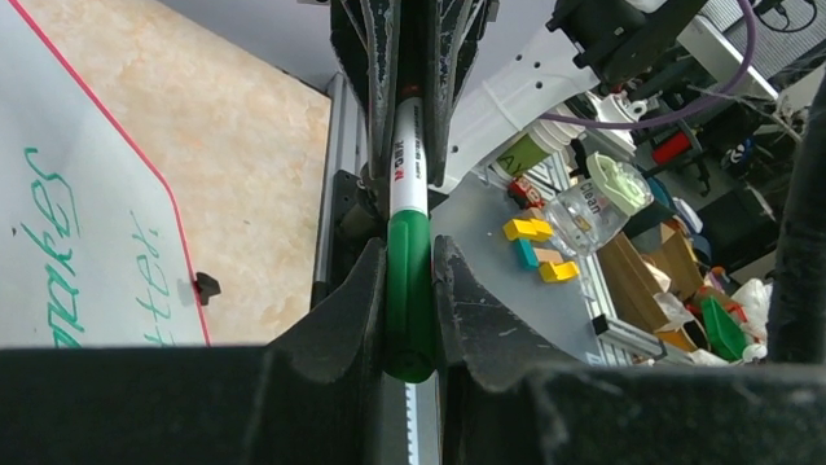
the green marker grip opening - 11 mm.
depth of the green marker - 126 mm.
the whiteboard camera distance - 276 mm.
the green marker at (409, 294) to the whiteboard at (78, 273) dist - 224 mm.
